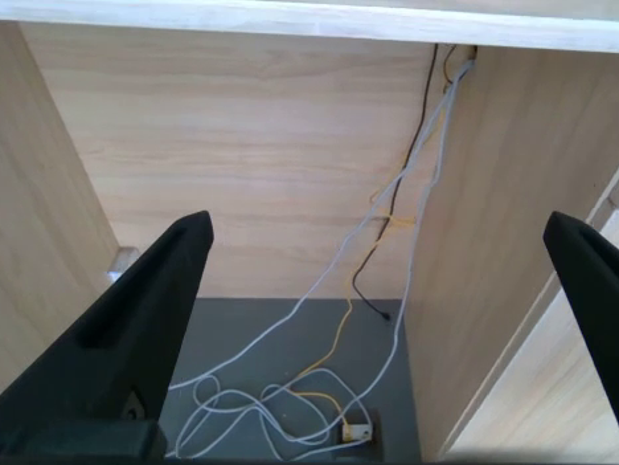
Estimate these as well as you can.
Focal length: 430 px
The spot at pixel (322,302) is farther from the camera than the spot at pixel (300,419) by 20.3 cm.
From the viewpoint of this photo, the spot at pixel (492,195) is 63.0 cm away.
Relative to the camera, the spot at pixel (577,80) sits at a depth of 42.4 cm.
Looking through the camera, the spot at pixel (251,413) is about 110.0 cm away.
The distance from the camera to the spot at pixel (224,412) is 110.7 cm.
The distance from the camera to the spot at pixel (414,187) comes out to 98.9 cm.
